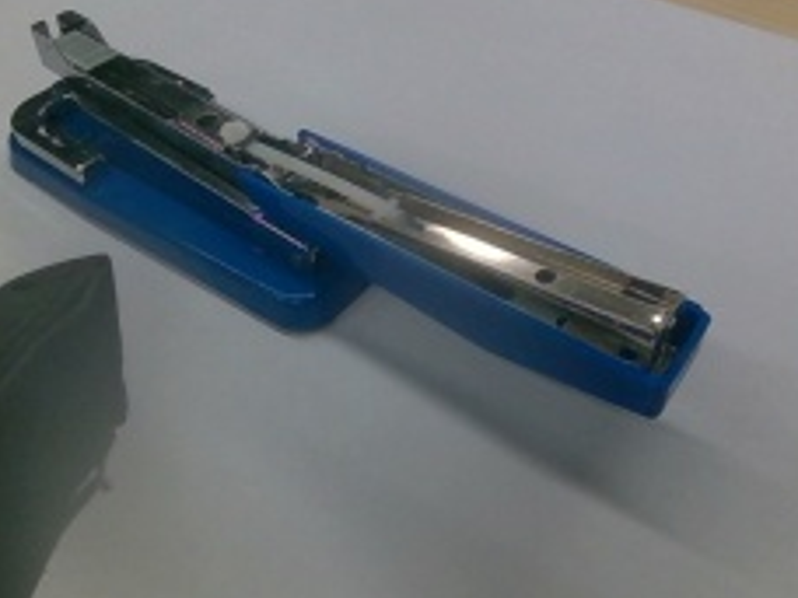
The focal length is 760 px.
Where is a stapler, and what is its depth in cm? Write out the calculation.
Pixel: (362, 225)
Opposite edges: (298, 330), (376, 162)
Size in the image = sqrt((376 - 298)^2 + (330 - 162)^2) = 185 px
Actual size: about 4.7 cm
Distance from the camera = focal length * actual size / size in the image = 760 * 4.7 / 185 = 19.3 cm
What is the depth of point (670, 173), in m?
0.241
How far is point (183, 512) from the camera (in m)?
0.159
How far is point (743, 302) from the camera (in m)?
0.201
